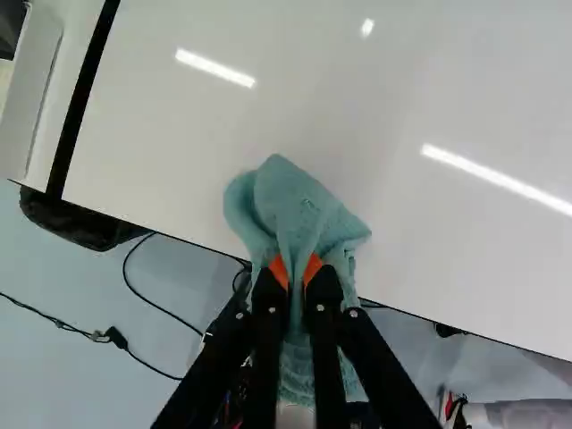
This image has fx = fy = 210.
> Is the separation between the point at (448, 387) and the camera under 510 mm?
no
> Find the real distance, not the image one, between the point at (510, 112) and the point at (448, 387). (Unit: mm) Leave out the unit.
1393
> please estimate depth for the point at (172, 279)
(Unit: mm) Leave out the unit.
1045
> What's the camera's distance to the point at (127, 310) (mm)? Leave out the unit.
1057
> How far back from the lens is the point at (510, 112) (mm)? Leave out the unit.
253
